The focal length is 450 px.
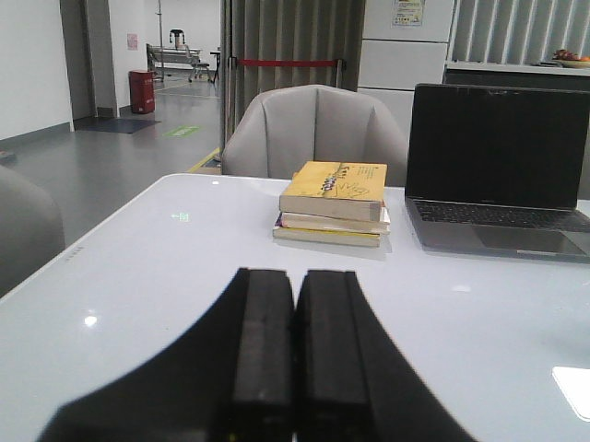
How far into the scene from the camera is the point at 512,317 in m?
0.49

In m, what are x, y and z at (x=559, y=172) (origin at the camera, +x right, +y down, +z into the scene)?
(0.462, -0.049, 0.800)

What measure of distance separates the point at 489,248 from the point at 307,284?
23.22 inches

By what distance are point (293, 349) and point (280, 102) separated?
1118 mm

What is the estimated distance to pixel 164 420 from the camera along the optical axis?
6.3cm

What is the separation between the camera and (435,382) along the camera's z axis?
385mm

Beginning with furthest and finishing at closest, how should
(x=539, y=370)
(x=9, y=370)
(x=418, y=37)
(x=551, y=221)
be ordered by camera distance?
(x=418, y=37) > (x=551, y=221) > (x=539, y=370) > (x=9, y=370)

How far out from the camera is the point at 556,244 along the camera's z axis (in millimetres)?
655

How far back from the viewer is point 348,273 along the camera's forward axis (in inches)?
4.40

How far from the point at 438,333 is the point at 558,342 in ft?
0.38

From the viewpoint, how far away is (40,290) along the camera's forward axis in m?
0.49

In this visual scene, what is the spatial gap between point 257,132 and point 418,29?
2.33m

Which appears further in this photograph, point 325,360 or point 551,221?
point 551,221

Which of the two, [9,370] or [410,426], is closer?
[410,426]

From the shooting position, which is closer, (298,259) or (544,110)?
(298,259)

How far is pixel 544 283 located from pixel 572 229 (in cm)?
20.5

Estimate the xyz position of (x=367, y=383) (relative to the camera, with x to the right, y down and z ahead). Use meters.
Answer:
(0.012, 0.030, 0.075)

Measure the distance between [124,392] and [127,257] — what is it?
0.55 meters

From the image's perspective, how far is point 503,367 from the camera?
0.41m

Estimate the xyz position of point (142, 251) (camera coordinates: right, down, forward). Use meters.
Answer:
(-0.200, 0.067, 0.592)

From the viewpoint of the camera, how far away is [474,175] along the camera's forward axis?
0.81 meters

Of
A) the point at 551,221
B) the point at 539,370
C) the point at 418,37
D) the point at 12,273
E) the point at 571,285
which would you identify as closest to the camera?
the point at 539,370

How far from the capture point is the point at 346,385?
0.244 ft
